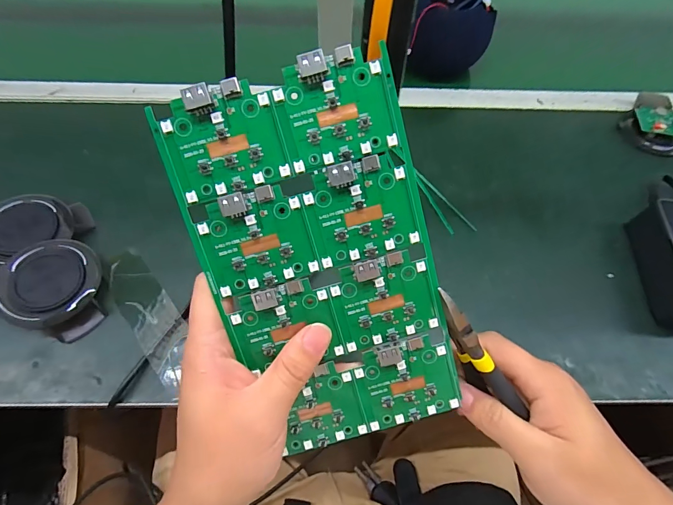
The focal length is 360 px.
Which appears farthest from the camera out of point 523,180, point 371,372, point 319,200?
point 523,180

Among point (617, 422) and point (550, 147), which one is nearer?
point (550, 147)

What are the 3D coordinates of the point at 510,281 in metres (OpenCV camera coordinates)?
(0.185, 0.030, 0.383)

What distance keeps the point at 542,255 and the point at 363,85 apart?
1.047ft

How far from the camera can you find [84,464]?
407 mm

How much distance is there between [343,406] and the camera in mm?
221

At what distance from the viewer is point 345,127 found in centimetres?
18.9

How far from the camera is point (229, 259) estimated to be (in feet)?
0.65

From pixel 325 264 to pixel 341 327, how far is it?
40mm

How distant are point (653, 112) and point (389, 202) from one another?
544mm

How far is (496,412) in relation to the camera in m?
0.22

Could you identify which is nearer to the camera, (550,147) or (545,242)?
(545,242)

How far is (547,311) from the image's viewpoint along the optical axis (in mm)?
368

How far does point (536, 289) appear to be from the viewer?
14.86 inches

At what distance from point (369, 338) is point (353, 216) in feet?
0.24

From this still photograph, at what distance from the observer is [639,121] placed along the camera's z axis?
0.50m

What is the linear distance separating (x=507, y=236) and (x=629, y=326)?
0.15 metres

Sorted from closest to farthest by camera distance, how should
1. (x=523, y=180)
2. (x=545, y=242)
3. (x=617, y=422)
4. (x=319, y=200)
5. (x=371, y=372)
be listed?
(x=319, y=200)
(x=371, y=372)
(x=545, y=242)
(x=523, y=180)
(x=617, y=422)

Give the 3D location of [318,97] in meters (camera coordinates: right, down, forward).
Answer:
(-0.009, -0.079, 0.185)

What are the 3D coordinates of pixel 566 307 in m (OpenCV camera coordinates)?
(0.239, 0.057, 0.374)

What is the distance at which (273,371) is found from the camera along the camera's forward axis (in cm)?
19.5

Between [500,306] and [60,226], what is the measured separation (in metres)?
0.47

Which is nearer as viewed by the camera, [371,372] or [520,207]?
[371,372]
